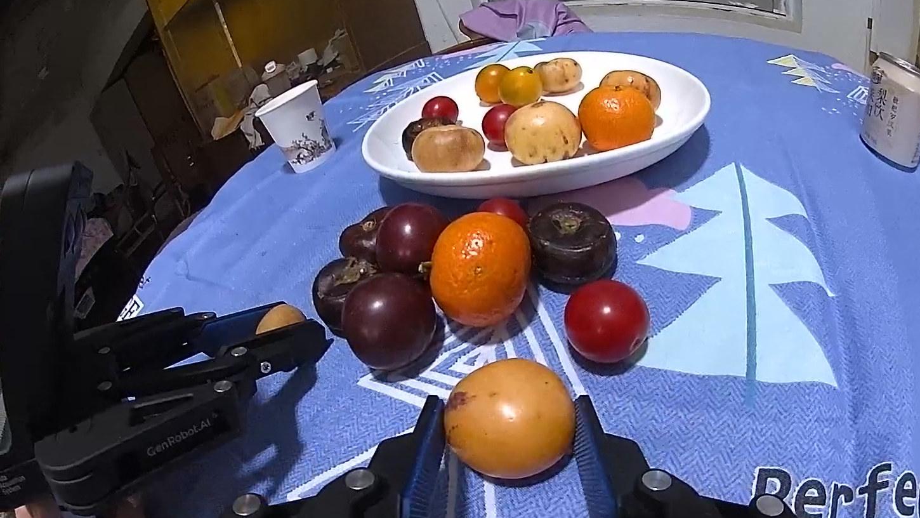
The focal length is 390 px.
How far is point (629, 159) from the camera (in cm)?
17.6
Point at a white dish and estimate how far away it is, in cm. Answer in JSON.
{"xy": [635, 164], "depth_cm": 18.7}
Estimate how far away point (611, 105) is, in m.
0.196
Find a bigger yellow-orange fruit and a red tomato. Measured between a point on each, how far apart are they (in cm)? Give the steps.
Bigger yellow-orange fruit: at (509, 419), depth ≈ 10.4 cm
Red tomato: at (606, 320), depth ≈ 12.7 cm
Difference across the image ≈ 4.2 cm
Depth difference = 12.7 - 10.4 = 2.3 cm
Straight-line distance = √(difference across the image² + depth difference²) = √(4.2² + 2.3²) = 4.8 cm
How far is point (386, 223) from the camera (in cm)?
17.7
